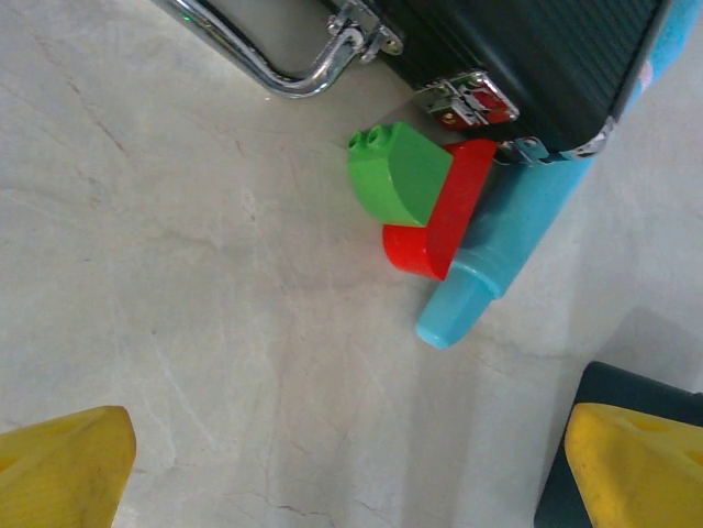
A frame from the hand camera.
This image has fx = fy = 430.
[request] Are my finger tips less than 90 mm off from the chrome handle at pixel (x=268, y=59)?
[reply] No.
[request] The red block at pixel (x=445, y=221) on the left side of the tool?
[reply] No.
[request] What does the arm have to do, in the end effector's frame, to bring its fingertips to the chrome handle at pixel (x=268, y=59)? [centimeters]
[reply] Go 3.0 cm left, 7.1 cm up and 11.2 cm forward.
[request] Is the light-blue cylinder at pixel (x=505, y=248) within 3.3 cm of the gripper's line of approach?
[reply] No.
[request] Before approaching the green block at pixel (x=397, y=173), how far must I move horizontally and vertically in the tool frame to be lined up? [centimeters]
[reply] Aligning the claw with the green block at pixel (x=397, y=173) in the tool frame takes 1.9 cm right and 3.2 cm up.
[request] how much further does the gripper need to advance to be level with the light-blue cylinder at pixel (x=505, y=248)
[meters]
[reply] It's 0.113 m.
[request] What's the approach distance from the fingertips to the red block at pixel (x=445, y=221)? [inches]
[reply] Something like 3.9 in.
